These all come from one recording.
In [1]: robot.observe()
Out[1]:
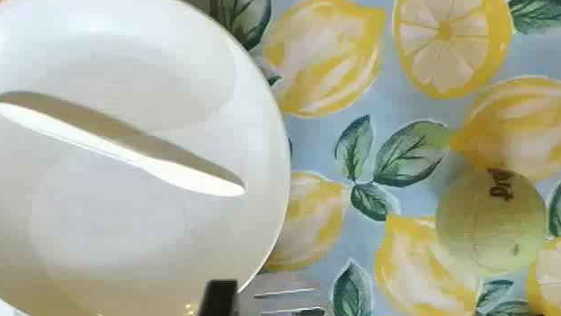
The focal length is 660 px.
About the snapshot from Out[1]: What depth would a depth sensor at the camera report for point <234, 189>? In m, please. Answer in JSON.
{"result_m": 0.43}
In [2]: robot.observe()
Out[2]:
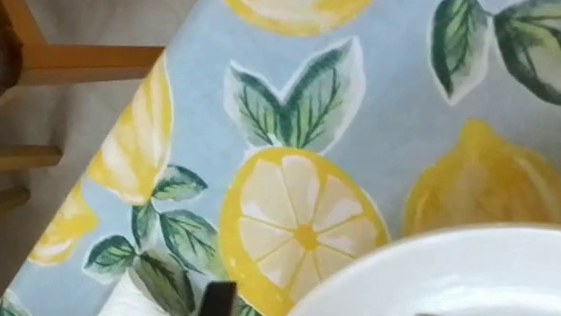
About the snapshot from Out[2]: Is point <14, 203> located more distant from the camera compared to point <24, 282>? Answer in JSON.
{"result": true}
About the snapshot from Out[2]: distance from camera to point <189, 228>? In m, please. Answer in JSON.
{"result_m": 0.29}
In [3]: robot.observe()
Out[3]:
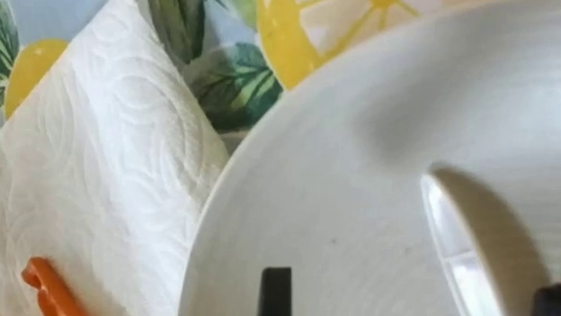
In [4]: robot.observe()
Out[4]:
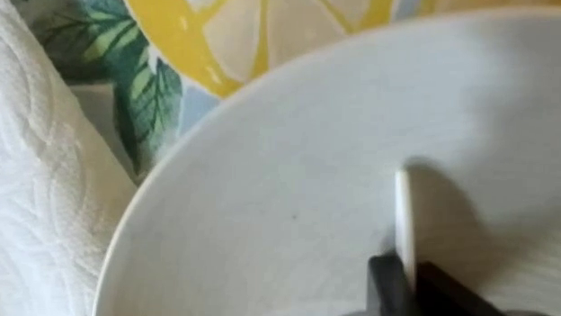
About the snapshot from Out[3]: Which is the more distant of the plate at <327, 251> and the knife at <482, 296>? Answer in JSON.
{"result": "plate"}
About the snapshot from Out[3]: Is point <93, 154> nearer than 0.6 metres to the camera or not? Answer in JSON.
{"result": true}
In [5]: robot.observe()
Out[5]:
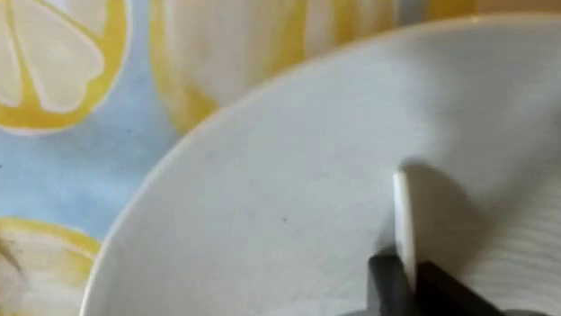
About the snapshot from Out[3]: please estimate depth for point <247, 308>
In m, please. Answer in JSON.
{"result_m": 0.19}
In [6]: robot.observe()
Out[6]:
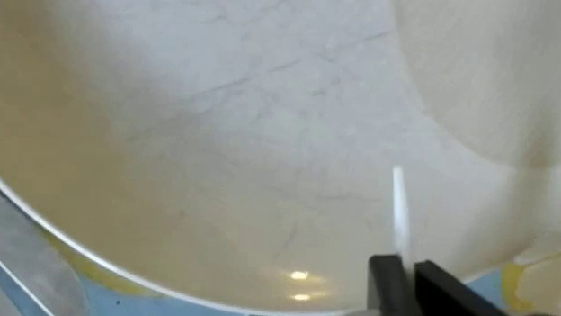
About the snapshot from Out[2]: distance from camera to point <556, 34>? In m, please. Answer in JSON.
{"result_m": 0.21}
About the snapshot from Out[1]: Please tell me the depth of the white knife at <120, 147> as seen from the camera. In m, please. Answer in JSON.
{"result_m": 0.42}
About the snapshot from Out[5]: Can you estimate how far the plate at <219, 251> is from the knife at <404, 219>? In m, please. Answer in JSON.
{"result_m": 0.05}
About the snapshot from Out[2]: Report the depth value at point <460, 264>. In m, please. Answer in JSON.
{"result_m": 0.21}
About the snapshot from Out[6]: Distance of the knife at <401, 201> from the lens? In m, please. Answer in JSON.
{"result_m": 0.19}
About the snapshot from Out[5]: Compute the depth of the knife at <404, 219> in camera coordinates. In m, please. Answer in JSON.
{"result_m": 0.16}
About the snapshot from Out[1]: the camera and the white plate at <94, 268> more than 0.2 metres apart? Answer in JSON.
{"result": true}
